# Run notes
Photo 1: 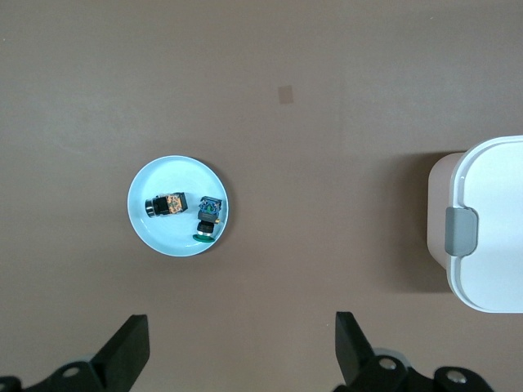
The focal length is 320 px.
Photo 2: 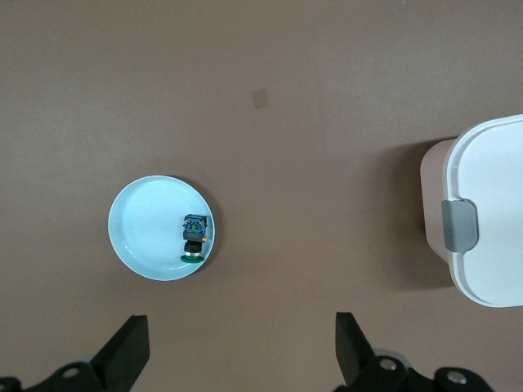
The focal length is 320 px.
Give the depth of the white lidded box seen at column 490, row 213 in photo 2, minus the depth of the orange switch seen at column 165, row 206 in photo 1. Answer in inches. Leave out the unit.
-7.3
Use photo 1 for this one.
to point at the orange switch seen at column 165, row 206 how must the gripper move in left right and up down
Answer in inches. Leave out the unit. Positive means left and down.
[6.5, -0.6]
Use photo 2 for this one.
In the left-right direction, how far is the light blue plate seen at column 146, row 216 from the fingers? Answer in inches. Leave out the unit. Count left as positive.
7.7
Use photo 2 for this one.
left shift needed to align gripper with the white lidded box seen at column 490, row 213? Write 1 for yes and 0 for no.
0
